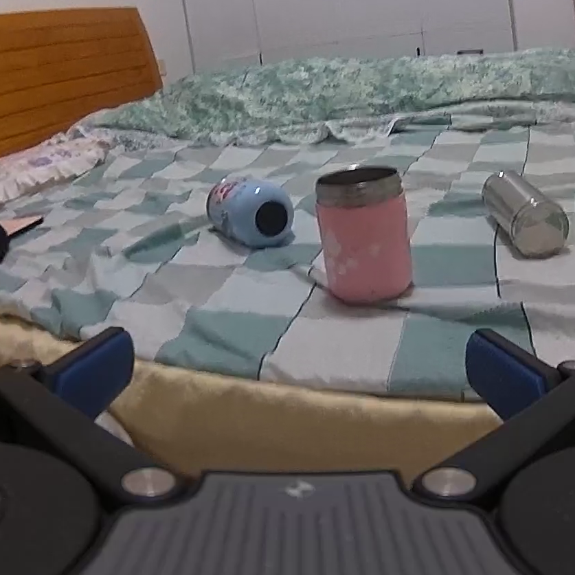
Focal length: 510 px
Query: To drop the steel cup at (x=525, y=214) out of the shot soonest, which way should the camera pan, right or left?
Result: left
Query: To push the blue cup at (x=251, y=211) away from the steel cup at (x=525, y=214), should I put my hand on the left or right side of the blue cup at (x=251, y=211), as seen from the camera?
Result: right
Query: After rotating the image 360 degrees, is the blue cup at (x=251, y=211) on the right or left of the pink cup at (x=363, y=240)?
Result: left
